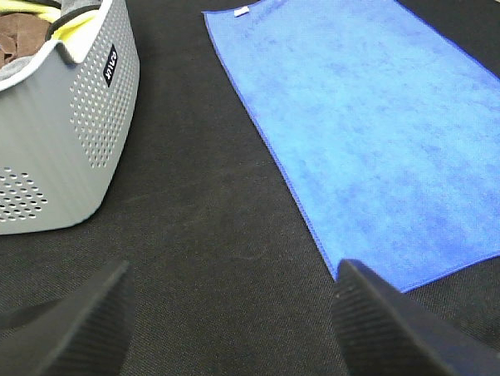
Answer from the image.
Current distance from fingertips to the basket at column 48, row 128? Use a full sentence. The basket at column 48, row 128 sits 28.6 cm from the gripper's fingertips.
